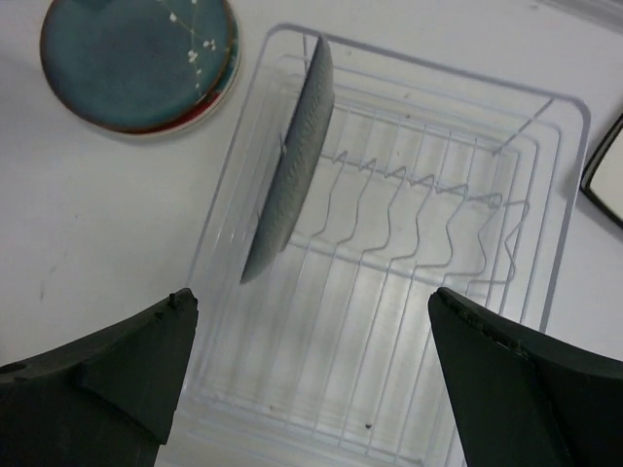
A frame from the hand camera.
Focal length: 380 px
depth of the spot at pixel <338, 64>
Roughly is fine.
The depth of the spot at pixel <338, 64> is 46 cm.
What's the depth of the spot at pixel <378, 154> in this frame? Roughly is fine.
The range from the camera to the spot at pixel <378, 154> is 45 cm.
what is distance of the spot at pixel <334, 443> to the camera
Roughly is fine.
The spot at pixel <334, 443> has a depth from the camera of 41 cm.
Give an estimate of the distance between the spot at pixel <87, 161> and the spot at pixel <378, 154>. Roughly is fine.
distance from the spot at pixel <87, 161> to the spot at pixel <378, 154> is roughly 35 cm
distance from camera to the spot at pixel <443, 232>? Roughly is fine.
From the lens, the spot at pixel <443, 232> is about 44 cm away.
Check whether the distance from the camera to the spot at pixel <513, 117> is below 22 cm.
no
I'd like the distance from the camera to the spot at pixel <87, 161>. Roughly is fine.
The camera is separated from the spot at pixel <87, 161> by 46 cm.
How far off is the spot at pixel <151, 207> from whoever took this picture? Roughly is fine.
The spot at pixel <151, 207> sits 45 cm from the camera.
